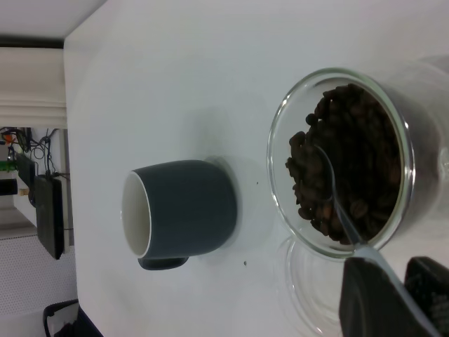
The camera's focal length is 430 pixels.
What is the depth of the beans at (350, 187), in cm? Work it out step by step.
Physical span ≈ 7.4 cm
Edges: (324, 93), (365, 239)
Span in the image = √((365 − 324)² + (239 − 93)²) = 152 px
Distance from the camera = focal length × physical span ÷ span in the image = 430 × 7.4 ÷ 152 = 20.9 cm
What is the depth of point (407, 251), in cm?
25.5
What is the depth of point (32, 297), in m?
2.883
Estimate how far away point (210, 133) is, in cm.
43.7
